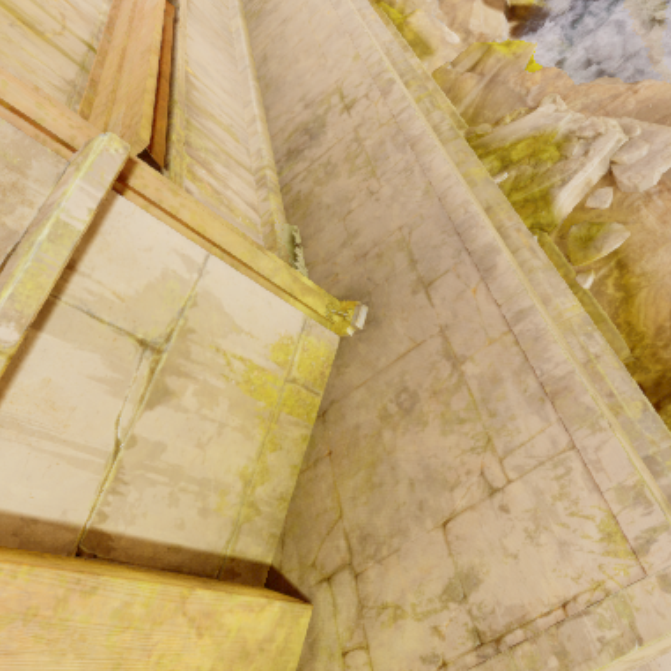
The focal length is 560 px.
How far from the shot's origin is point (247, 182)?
5646 mm

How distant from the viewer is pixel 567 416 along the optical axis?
276 cm

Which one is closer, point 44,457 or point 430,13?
point 44,457

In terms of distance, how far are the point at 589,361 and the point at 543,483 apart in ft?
2.95

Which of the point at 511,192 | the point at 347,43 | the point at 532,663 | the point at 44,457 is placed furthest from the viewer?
the point at 347,43

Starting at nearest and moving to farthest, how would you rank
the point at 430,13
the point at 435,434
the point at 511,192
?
the point at 435,434, the point at 511,192, the point at 430,13

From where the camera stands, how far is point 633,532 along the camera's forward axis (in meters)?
2.36

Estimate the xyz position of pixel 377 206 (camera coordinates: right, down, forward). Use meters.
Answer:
(0.37, -1.08, 4.57)

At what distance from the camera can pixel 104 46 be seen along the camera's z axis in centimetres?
521

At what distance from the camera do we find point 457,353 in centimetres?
340

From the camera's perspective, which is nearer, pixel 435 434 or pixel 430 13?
pixel 435 434

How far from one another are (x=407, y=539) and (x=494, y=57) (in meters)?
6.50

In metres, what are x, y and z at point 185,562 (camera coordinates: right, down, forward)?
(-0.76, 1.19, 3.31)

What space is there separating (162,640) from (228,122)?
5.04m

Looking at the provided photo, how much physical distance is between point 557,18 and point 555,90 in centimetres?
390

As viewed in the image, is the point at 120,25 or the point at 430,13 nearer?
the point at 120,25

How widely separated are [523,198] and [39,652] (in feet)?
15.5

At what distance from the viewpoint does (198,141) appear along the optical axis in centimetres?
528

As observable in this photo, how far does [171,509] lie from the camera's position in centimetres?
326

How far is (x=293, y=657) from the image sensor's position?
326cm

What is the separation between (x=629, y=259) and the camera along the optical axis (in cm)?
439

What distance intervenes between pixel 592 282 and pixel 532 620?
2961mm

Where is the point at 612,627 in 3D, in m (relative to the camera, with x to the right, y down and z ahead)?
(1.14, 1.18, 2.29)
